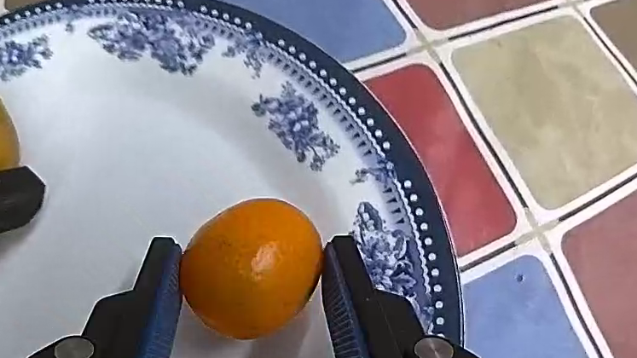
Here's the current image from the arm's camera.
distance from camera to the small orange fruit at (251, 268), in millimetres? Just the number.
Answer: 105
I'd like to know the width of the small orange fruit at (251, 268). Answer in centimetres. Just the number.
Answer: 3.4
